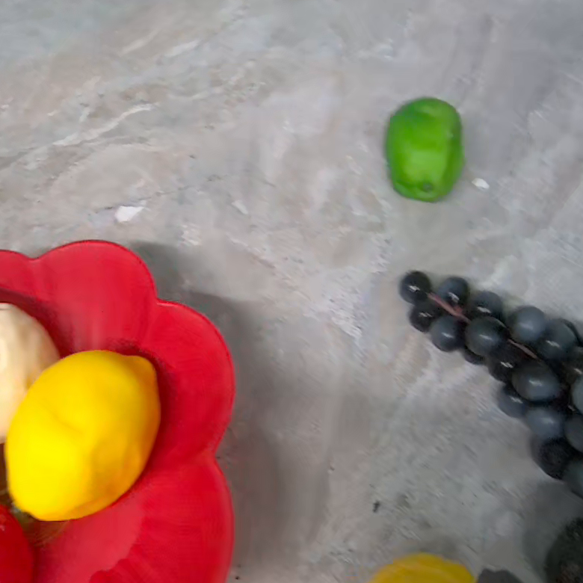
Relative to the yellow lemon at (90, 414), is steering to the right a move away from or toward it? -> Away from.
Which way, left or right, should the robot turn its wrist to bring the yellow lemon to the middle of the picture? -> Left.
